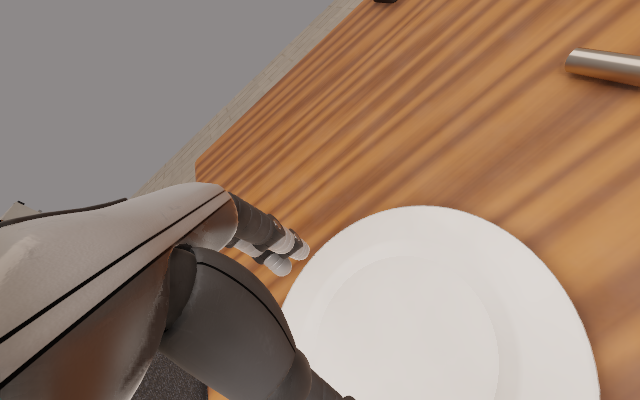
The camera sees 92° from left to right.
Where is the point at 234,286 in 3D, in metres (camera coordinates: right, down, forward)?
(-0.023, 0.023, 0.083)

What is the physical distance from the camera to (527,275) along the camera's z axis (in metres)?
0.239

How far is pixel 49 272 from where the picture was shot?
53 millimetres

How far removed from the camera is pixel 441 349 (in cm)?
25.4

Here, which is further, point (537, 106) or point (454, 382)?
point (537, 106)

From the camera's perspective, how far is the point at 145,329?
0.063 metres

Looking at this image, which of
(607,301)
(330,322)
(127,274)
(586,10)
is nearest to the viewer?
(127,274)

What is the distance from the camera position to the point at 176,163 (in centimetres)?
358.3

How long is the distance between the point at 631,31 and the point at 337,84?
0.431 meters

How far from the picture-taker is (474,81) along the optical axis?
410mm

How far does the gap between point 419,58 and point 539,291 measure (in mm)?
416

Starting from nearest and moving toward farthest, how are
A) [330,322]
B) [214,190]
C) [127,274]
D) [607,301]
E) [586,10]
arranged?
[127,274]
[214,190]
[607,301]
[330,322]
[586,10]

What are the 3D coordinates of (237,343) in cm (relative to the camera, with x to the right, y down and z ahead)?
(-2.1, 3.7, 8.0)

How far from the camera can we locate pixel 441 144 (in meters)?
0.382

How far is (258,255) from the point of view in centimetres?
20.0

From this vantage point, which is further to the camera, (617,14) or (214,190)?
(617,14)

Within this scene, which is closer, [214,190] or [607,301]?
[214,190]

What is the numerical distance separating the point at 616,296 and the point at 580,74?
0.757 ft

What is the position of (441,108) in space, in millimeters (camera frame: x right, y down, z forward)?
(164, -123, 418)

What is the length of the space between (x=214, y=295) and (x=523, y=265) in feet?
0.825

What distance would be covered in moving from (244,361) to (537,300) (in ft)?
0.763

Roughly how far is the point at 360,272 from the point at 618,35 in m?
0.367

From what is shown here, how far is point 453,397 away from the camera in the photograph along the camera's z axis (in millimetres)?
231
